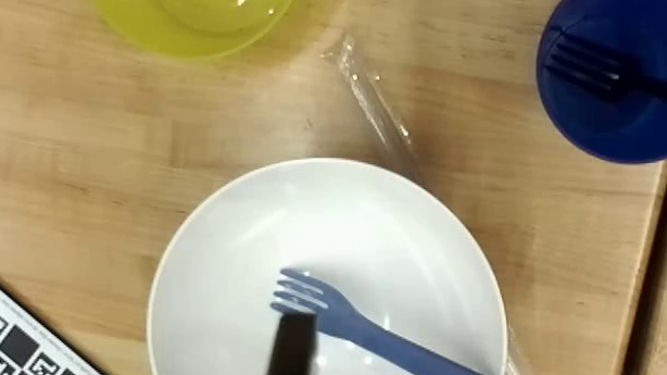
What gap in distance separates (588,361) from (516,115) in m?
0.143

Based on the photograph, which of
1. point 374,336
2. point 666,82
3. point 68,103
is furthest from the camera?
point 68,103

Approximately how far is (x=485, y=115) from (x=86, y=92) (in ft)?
0.733

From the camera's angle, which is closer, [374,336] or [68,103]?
[374,336]

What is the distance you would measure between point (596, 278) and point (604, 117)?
0.094m

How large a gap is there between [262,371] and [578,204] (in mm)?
197

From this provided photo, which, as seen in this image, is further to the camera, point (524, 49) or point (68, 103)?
point (68, 103)

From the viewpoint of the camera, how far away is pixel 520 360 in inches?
17.22

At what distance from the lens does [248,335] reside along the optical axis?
44.3 cm

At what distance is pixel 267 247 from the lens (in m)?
0.435

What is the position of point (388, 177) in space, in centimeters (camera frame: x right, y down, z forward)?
(2.6, -0.4, 36.9)

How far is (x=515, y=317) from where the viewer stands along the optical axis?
1.433 feet

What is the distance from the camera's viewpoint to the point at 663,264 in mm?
423

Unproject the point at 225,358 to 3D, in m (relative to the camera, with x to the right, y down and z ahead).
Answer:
(-0.059, 0.093, 0.432)

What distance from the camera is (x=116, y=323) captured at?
47.8 cm

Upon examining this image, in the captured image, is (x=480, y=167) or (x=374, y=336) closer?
(x=374, y=336)

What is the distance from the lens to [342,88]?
0.444 m

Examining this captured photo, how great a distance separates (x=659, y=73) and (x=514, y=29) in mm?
80

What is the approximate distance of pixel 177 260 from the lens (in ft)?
1.306

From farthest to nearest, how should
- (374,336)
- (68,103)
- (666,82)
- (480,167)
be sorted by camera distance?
(68,103), (480,167), (374,336), (666,82)

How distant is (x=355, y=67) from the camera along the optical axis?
441mm

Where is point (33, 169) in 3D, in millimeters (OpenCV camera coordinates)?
(-172, -9, 477)

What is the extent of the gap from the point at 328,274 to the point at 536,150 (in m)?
0.131
